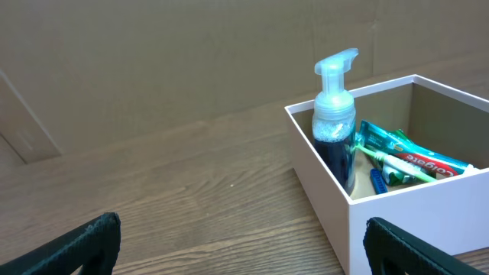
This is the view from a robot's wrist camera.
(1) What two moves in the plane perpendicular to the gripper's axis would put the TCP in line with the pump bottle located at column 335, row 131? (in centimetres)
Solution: Right 9.5 cm, then down 3.7 cm.
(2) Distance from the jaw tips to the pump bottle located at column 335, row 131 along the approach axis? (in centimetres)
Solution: 16.9 cm.
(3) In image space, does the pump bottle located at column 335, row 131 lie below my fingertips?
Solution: No.
